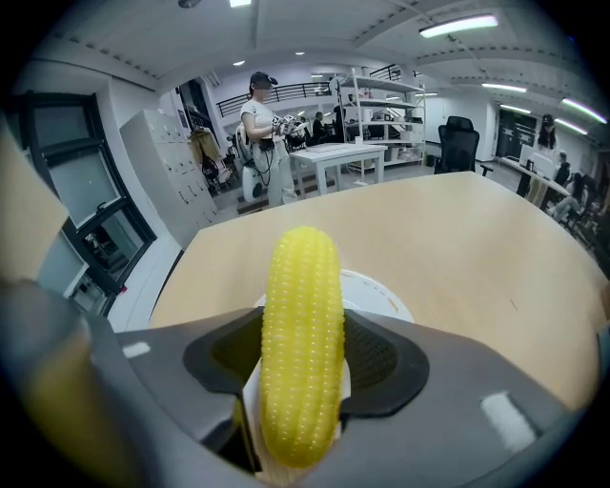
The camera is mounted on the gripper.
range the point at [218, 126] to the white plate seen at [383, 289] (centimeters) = 775.0
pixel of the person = [258, 138]
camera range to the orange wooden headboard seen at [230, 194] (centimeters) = no orange wooden headboard in view
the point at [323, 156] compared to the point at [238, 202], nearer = point at [323, 156]
